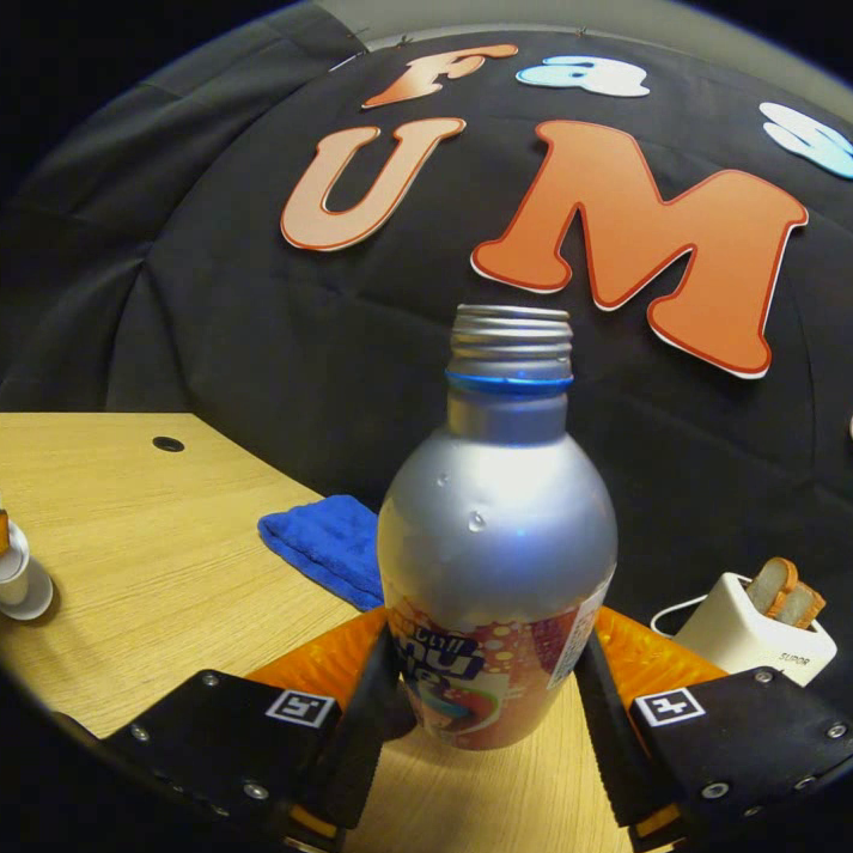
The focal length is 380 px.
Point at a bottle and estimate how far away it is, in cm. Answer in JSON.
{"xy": [498, 528], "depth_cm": 7.4}
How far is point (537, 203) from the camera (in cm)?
38.6
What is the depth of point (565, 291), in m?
0.400
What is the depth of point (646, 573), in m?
0.439
